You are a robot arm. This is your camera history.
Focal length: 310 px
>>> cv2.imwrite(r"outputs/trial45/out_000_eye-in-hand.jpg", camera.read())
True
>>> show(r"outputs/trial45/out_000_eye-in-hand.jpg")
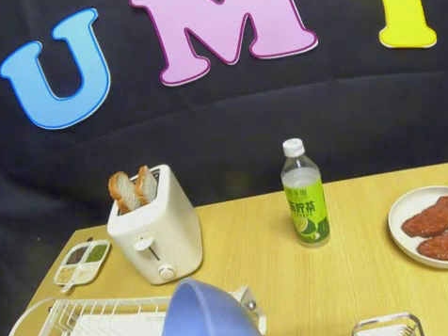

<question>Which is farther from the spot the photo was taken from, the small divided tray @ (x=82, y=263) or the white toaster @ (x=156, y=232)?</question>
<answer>small divided tray</answer>
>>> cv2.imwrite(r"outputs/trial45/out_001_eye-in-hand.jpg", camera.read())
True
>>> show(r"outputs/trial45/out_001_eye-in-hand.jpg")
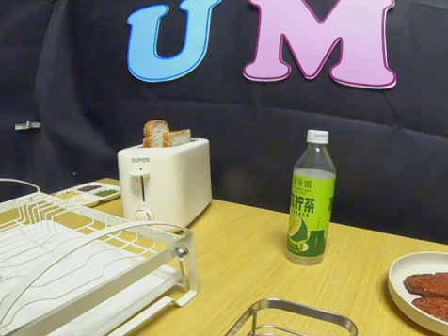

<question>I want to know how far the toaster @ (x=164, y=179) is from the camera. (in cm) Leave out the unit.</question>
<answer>48.6</answer>
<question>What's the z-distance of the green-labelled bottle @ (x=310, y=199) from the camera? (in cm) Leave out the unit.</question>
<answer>39.0</answer>
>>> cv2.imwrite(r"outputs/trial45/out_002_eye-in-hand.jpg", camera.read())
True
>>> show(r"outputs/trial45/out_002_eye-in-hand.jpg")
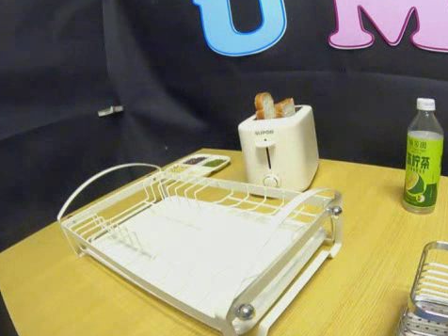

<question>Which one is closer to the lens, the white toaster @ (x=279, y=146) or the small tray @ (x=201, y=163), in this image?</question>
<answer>white toaster</answer>
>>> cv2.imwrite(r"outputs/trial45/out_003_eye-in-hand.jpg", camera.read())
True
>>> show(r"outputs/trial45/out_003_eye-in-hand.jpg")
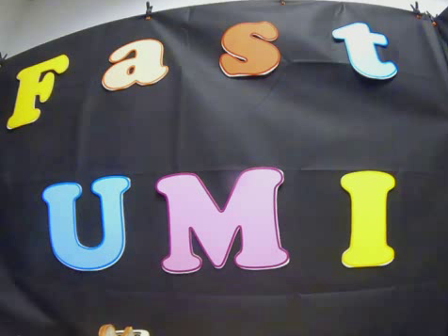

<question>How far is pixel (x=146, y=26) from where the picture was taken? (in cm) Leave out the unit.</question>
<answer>100.1</answer>
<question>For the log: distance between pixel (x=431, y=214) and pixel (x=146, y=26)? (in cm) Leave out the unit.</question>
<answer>119.0</answer>
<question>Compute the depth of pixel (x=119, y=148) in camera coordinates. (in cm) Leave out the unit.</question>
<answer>88.4</answer>
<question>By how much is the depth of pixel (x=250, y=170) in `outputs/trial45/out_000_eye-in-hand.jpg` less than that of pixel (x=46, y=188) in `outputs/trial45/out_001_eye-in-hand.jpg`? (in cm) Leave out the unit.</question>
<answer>29.9</answer>
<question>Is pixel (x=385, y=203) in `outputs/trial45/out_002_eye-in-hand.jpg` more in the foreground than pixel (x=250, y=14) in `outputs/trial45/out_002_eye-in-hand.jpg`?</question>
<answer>Yes.</answer>
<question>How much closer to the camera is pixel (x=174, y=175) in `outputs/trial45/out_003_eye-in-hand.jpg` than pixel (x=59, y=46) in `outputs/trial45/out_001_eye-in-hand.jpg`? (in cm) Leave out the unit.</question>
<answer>14.7</answer>
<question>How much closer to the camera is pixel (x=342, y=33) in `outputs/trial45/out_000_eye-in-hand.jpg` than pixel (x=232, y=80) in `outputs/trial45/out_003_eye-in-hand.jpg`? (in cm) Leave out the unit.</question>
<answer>33.2</answer>
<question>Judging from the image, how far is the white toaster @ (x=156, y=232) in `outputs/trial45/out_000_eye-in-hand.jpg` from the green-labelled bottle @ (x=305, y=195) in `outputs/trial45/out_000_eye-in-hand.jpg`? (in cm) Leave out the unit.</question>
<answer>24.0</answer>
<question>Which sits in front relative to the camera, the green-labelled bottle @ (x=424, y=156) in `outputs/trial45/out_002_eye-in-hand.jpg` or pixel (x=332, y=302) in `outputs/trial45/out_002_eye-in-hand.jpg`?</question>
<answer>pixel (x=332, y=302) in `outputs/trial45/out_002_eye-in-hand.jpg`</answer>
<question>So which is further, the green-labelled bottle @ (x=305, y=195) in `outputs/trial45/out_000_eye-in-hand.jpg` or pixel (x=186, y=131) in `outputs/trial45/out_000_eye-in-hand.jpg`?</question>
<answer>pixel (x=186, y=131) in `outputs/trial45/out_000_eye-in-hand.jpg`</answer>
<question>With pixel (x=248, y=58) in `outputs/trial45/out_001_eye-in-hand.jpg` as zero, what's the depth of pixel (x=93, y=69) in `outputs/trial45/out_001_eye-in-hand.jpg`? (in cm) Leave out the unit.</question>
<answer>23.7</answer>
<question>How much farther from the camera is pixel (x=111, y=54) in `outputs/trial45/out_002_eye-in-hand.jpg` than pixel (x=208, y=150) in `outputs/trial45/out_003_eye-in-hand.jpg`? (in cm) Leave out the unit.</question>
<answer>23.0</answer>
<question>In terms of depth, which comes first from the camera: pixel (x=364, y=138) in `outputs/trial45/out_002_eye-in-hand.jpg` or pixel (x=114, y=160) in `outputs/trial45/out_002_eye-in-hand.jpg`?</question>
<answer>pixel (x=364, y=138) in `outputs/trial45/out_002_eye-in-hand.jpg`</answer>
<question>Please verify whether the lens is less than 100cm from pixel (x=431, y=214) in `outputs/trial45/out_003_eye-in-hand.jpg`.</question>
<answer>Yes.</answer>
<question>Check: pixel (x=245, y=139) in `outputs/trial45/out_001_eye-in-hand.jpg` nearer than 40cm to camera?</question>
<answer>No.</answer>
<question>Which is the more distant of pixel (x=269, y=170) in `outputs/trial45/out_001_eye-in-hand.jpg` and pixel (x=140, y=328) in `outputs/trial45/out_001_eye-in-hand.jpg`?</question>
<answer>pixel (x=269, y=170) in `outputs/trial45/out_001_eye-in-hand.jpg`</answer>
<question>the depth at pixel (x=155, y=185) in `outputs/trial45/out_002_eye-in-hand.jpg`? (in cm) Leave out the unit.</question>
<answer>64.7</answer>
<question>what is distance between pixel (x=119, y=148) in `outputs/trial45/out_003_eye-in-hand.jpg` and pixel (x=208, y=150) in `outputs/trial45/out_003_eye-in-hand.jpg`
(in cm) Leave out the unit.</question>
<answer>27.2</answer>
